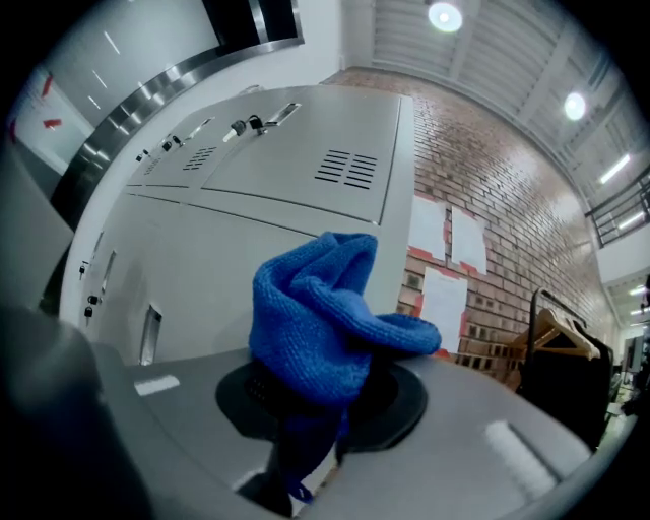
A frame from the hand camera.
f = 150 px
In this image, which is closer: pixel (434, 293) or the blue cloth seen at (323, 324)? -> The blue cloth seen at (323, 324)
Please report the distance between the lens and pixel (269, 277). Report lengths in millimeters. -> About 71 millimetres
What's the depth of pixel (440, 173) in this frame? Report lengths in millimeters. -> About 700 millimetres
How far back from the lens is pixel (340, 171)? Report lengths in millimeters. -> About 167 millimetres
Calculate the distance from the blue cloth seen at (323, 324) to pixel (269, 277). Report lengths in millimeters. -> About 33 millimetres
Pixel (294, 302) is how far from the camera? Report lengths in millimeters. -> About 66 millimetres
